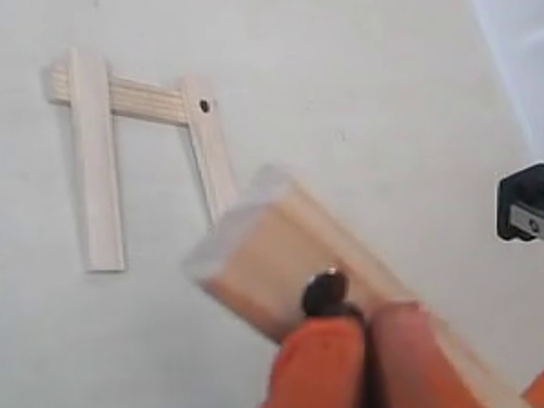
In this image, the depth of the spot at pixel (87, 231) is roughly 42.7 cm.
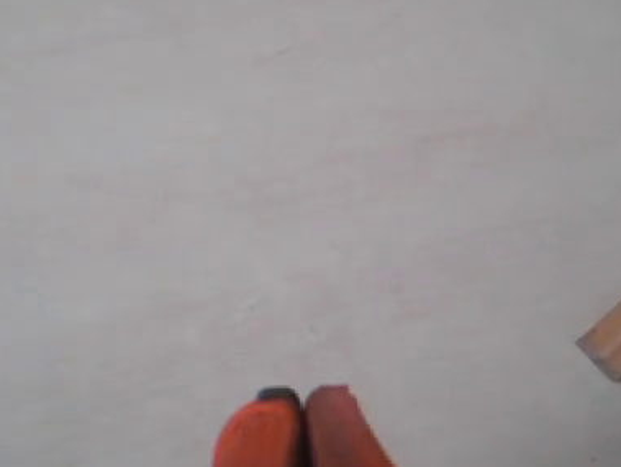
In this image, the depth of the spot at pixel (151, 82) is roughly 31.3 cm.
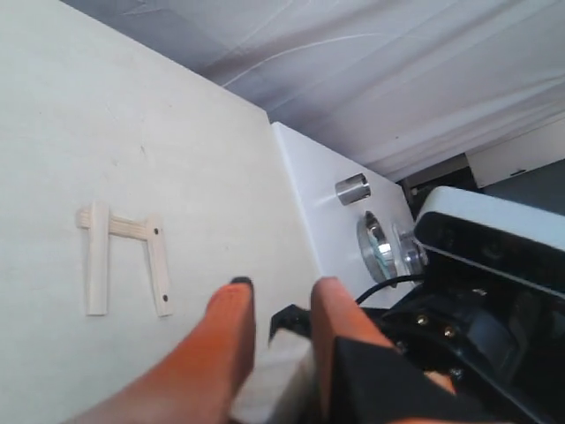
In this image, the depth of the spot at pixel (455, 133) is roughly 181.1 cm.
